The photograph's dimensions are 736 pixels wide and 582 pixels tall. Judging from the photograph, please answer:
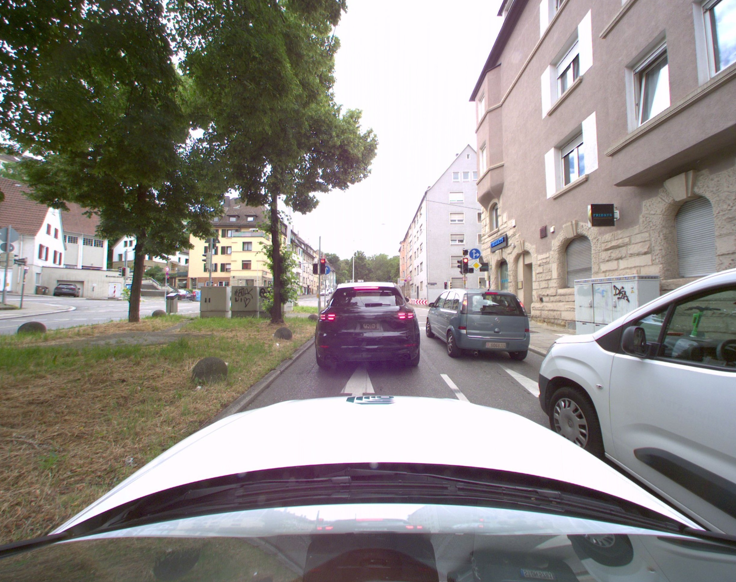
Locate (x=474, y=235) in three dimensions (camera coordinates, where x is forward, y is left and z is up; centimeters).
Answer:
(3603, -1320, 680)

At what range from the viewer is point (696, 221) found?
6356 millimetres

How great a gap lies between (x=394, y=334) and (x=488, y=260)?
47.0 feet

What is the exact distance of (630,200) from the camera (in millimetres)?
7641

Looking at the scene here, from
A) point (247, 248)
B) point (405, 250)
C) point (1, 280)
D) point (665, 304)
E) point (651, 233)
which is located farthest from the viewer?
point (405, 250)

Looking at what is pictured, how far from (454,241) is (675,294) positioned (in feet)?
130

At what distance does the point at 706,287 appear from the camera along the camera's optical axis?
5.78ft

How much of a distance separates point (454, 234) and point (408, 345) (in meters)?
33.8

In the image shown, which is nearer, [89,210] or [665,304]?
[665,304]

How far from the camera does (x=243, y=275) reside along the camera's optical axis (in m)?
46.8

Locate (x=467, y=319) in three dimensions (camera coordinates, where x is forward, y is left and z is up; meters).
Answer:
(6.27, -2.13, -0.60)

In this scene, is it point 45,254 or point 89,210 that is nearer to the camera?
point 89,210

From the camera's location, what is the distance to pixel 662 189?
6.82 m

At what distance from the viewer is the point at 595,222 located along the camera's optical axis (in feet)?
26.7

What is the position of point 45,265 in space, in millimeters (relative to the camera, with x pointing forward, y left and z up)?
(33287, 37310, 2962)

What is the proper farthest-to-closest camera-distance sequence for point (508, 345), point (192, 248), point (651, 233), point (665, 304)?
point (192, 248)
point (651, 233)
point (508, 345)
point (665, 304)

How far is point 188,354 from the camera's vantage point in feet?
17.6

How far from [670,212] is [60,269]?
50.6 meters

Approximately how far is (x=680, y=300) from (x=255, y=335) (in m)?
8.20

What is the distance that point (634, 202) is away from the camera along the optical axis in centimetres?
751

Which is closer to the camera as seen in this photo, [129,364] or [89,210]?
[129,364]

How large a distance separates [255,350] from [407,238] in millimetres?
55689

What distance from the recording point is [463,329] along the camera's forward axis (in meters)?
6.32
